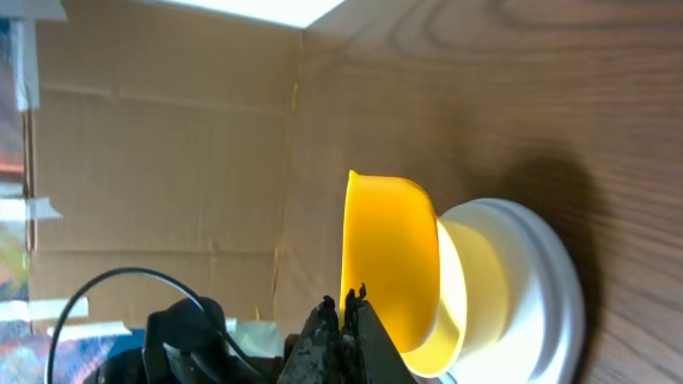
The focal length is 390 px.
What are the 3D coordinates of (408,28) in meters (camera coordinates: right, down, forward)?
(0.085, -0.208, 0.494)

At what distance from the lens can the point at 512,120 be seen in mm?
325

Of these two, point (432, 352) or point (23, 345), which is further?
point (23, 345)

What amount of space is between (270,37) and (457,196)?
2.476 feet

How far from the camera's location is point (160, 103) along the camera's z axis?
90.6 centimetres

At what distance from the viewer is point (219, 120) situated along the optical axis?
37.90 inches

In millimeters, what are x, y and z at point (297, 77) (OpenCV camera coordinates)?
(-116, -300, 1008)

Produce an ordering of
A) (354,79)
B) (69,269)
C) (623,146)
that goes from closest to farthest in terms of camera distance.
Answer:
(623,146) → (354,79) → (69,269)

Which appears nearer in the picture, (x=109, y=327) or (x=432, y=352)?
(x=432, y=352)

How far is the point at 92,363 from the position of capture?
101.6 cm

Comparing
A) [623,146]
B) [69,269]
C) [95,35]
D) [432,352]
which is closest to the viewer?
[623,146]

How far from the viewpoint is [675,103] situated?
216 millimetres

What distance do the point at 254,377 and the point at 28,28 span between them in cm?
88.1

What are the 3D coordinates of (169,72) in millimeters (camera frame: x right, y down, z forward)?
(-405, -281, 896)

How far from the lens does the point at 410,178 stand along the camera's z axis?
1.525 ft

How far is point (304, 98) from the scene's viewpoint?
940 mm

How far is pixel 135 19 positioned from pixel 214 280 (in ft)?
2.222

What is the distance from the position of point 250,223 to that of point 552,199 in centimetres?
87.3

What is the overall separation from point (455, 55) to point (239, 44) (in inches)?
27.07

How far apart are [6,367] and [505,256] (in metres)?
1.230

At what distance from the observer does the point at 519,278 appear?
0.259m

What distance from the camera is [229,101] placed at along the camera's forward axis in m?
0.960

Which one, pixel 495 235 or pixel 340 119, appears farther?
pixel 340 119
